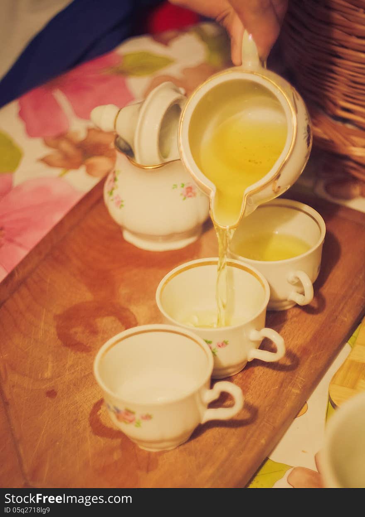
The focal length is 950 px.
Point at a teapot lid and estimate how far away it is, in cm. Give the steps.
Pixel: (147, 123)
Opposite edges: (95, 124), (179, 119)
Apparent size = sqrt((179 - 95)**2 + (124 - 119)**2) = 84 px
Physical size ~ 6.1 cm
Depth = focal length * physical size / apparent size = 950 * 6.1 / 84 = 69.0 cm
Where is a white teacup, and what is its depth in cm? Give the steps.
Pixel: (160, 385)
Opposite edges: (99, 350), (228, 419)
Apparent size = sqrt((228 - 99)**2 + (419 - 350)**2) = 146 px
Physical size ~ 9.4 cm
Depth = focal length * physical size / apparent size = 950 * 9.4 / 146 = 61.2 cm
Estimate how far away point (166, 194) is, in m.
0.718
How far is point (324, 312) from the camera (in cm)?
68.2
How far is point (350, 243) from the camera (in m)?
0.743
